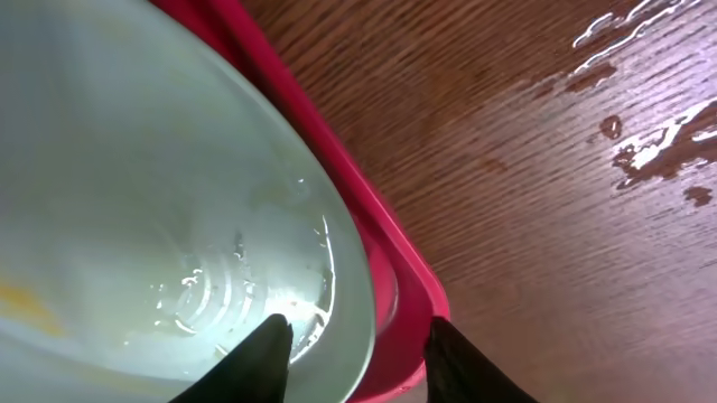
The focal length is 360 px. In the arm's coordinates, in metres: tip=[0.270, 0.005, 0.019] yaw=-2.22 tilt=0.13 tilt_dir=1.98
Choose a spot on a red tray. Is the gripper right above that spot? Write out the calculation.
Red tray: at (385, 279)
Going straight down, the gripper lands at: (361, 260)
Error right in the image: about 0.008 m
Error up in the image: about -0.008 m
Image right, in the arm's axes = (cos(yaw), sin(yaw)) = (cos(-2.22), sin(-2.22)) = (-0.605, -0.797)
Image up, in the arm's axes = (-sin(yaw), cos(yaw)) = (0.797, -0.605)
Move = error right * image right + error up * image up = 0.008 * (-0.605, -0.797) + (-0.008) * (0.797, -0.605) = (-0.011, -0.002) m
New position = tip + move = (0.270, 0.005) + (-0.011, -0.002) = (0.259, 0.003) m
Length of the move = sqrt((-0.011)^2 + (-0.002)^2) = 0.011 m
Lined up (within 0.02 m)? 0.011 < 0.02, so yes
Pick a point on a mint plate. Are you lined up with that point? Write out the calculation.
Mint plate: at (133, 202)
Going straight down, the gripper lands at: (361, 260)
Error right in the image: about -0.073 m
Error up in the image: about 0.019 m
Image right, in the arm's axes = (cos(yaw), sin(yaw)) = (cos(-2.22), sin(-2.22)) = (-0.605, -0.797)
Image up, in the arm's axes = (-sin(yaw), cos(yaw)) = (0.797, -0.605)
Move = error right * image right + error up * image up = -0.073 * (-0.605, -0.797) + 0.019 * (0.797, -0.605) = (0.059, 0.047) m
New position = tip + move = (0.270, 0.005) + (0.059, 0.047) = (0.329, 0.052) m
Length of the move = sqrt(0.059^2 + 0.047^2) = 0.075 m
Lined up (within 0.02 m)? 0.075 >= 0.02, so no
